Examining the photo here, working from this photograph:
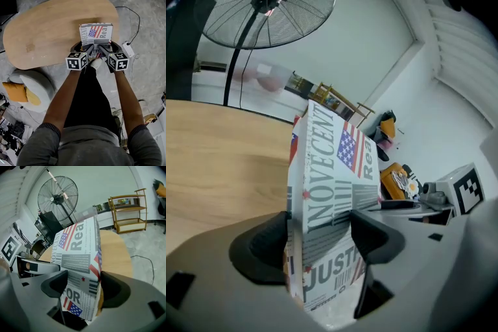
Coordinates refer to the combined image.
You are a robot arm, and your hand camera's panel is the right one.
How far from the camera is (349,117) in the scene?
1596 millimetres

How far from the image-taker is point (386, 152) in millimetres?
1990

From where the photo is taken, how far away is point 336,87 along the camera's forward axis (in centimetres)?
111.1

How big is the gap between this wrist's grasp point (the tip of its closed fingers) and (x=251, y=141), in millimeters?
222

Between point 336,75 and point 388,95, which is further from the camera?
point 388,95

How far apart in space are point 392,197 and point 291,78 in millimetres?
2204

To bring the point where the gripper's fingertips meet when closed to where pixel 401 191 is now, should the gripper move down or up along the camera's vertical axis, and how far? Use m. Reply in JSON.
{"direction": "down", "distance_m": 0.366}

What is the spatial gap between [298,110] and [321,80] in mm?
506

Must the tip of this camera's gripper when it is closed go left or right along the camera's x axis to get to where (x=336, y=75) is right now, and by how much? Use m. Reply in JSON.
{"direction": "right", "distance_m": 0.096}

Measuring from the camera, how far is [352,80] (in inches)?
43.19

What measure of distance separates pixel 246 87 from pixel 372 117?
1.829m

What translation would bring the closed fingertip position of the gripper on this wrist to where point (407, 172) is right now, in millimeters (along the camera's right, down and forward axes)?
(1564, 89, 1677)

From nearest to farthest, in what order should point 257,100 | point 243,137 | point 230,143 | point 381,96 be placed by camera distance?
point 230,143
point 243,137
point 257,100
point 381,96

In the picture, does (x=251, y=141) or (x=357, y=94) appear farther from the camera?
(x=357, y=94)

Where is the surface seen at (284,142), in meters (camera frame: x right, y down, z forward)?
(-0.133, -0.068, 0.252)

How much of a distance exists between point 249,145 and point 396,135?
2.339 m

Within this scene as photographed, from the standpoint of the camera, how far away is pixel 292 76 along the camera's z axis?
82.7 centimetres

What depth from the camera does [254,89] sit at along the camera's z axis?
54.5 centimetres

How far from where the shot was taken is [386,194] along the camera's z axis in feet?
5.200

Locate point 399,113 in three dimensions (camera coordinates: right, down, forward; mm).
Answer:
(1461, -1084, 1744)

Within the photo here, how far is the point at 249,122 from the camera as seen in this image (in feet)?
0.683

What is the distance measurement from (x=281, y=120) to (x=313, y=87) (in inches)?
23.38

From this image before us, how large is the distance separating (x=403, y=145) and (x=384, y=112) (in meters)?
0.779

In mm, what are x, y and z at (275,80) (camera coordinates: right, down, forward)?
(-447, -723, 563)

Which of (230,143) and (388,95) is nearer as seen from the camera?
(230,143)

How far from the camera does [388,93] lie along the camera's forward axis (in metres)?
1.262

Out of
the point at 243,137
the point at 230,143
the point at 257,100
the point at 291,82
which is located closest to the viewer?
the point at 230,143
